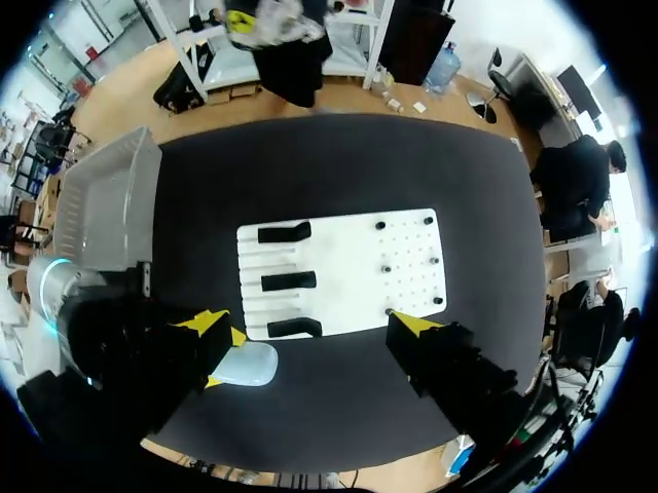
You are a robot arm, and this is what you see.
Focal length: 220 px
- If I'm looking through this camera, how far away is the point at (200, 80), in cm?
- Roughly 99.1 centimetres from the viewpoint.
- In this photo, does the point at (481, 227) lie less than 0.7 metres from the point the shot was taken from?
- Yes.
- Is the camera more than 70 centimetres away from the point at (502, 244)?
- No.
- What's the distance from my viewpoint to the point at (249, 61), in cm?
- Its depth is about 106.9 centimetres.
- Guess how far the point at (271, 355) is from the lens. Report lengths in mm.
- It's roughly 138 millimetres from the lens.
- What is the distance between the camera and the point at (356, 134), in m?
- I'd say 0.325 metres.
